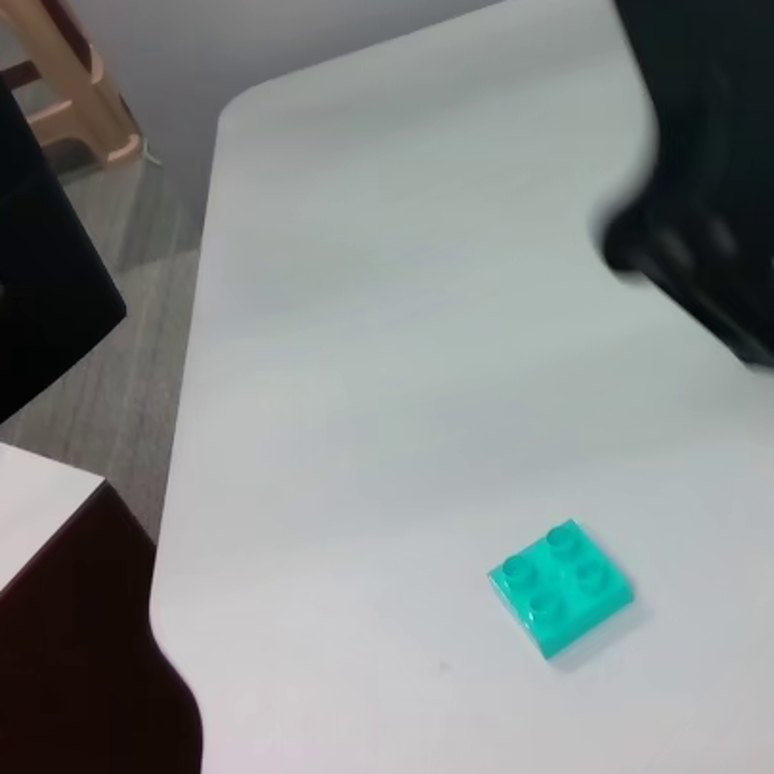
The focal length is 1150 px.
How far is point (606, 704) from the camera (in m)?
0.309
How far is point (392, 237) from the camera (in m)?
0.513
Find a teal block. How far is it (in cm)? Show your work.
Position in the image: (562, 587)
Opposite edges: (516, 617), (605, 554)
Size in pixels = √((605 − 516)² + (617 − 554)²) = 109 px
Real size ≈ 3.1 cm
Distance = focal length × real size / size in pixels = 1150 × 3.1 / 109 = 32.7 cm
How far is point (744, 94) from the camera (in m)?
0.242
